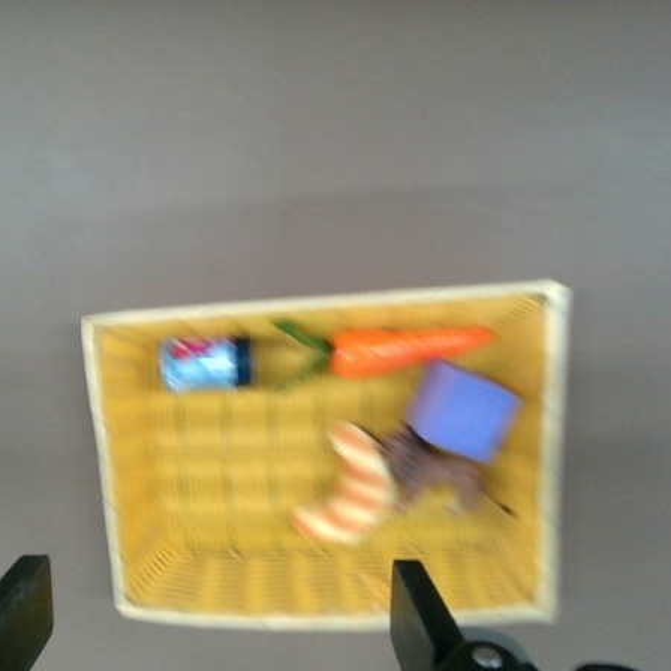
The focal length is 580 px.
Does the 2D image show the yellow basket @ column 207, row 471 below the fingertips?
no
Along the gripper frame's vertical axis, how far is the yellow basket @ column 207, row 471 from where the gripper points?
down 9.3 cm
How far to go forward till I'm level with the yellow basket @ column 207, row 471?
39.6 cm
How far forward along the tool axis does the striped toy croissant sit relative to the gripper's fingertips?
35.4 cm
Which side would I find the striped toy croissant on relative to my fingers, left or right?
right
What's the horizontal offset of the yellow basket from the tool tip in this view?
left 4.3 cm
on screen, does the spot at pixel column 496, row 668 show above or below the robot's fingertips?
below
